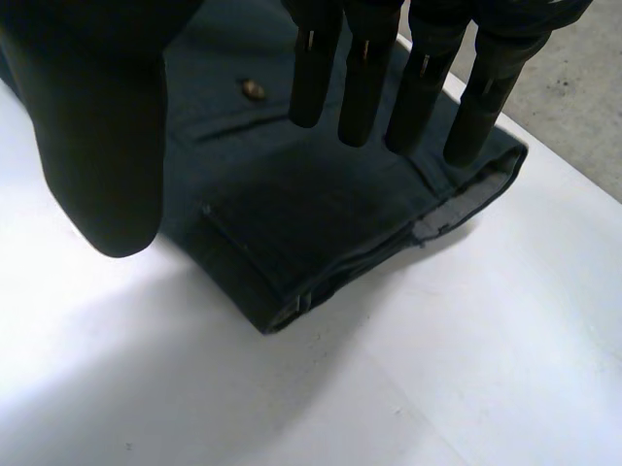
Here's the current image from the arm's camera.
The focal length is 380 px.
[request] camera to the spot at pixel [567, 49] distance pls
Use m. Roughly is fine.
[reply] ~0.52 meters.
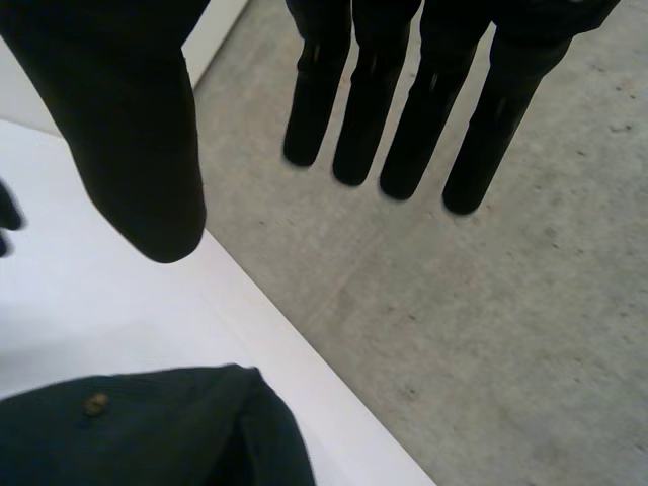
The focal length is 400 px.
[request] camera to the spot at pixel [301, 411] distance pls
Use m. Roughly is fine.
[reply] ~0.54 meters.
